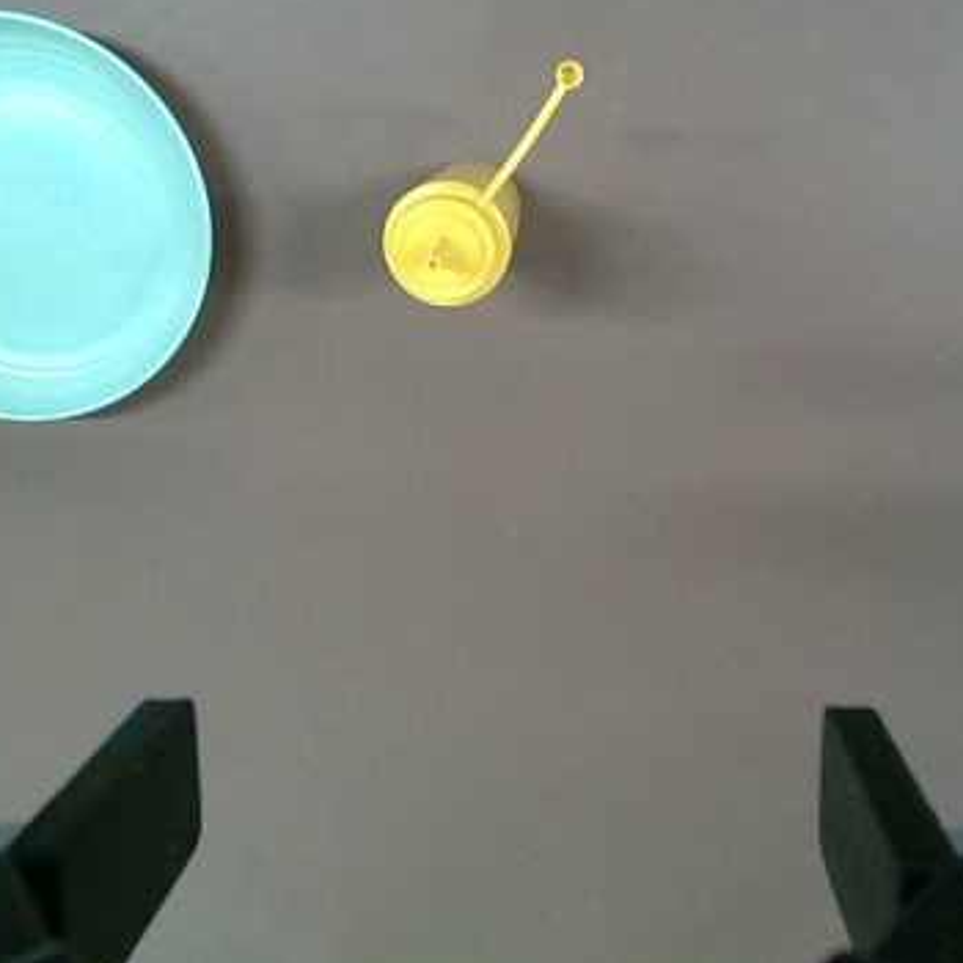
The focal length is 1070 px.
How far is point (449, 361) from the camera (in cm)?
55.1
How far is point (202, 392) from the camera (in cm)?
55.5
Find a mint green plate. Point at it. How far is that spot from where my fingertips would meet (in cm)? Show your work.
Where the fingertips would meet: at (520, 730), depth ≈ 16.4 cm
Mint green plate: at (6, 202), depth ≈ 53.0 cm
Ahead = object depth - fingertip depth = 53.0 - 16.4 = 36.6 cm
Right of the fingertips ≈ -28.2 cm
Down from the fingertips ≈ -13.0 cm
Total distance = sqrt(ahead^2 + right^2 + down^2) = sqrt(36.6^2 + (-28.2)^2 + (-13.0)^2) = 48.0 cm
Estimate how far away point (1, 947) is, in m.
0.10
